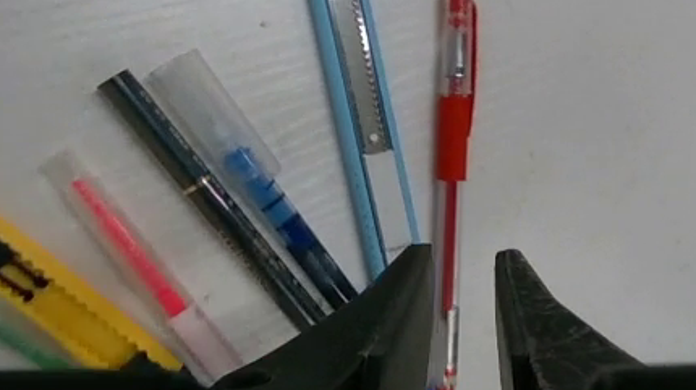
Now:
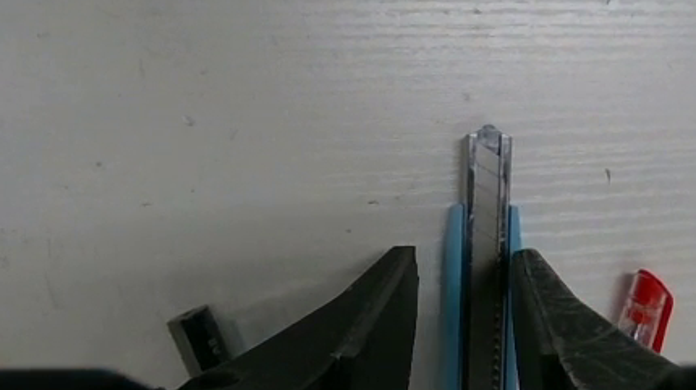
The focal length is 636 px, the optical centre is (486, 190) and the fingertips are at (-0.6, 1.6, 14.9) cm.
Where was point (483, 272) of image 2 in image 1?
[342, 3]
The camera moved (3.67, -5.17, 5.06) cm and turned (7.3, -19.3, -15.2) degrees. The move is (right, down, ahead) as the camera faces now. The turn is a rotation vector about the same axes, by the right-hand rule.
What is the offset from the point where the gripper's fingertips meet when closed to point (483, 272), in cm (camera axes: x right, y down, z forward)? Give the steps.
In image 1: (342, 3)
Lens distortion: small
With the camera's turn undone = (342, 3) rotated by (-7.3, 19.3, 15.2) degrees = (599, 87)
Parallax in y = 87 - 272 = -185 px
Pixels from centre = 87 - 190 = -103 px
Depth = (focal length · move down - pixels from centre · move ahead) / parallax = (636 · (-5.17) - (-103) · 5.06) / (-185) = (-3288.12 - (-521.18)) / (-185) = -2766.94 / (-185) = 15.0 cm
Right of the camera = (x - centre x) · depth / focal length = (483 - 486) · 15.0 / 636 = -0.1 cm
Down from the camera = (y - centre y) · depth / focal length = (272 - 190) · 15.0 / 636 = 1.9 cm
Offset = (right, down, depth) - fingertips = (-0.1, 1.9, 15.0) - (-0.6, 1.6, 14.9) = (0.5, 0.3, 0.1) cm
Between the fingers? yes
